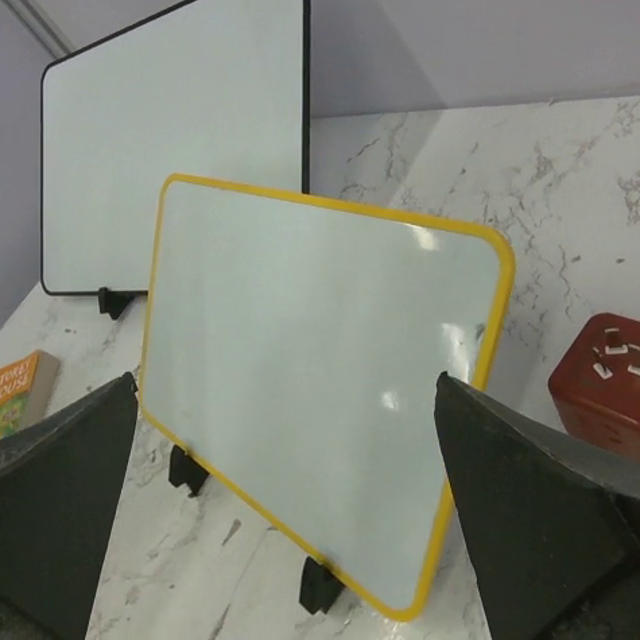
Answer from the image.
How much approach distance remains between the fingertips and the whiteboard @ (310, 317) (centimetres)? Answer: Approximately 12.3 centimetres.
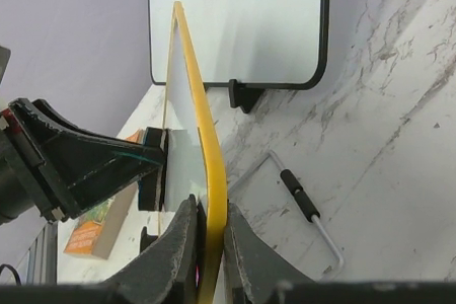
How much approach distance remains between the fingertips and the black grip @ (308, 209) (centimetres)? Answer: Approximately 7.8 centimetres.
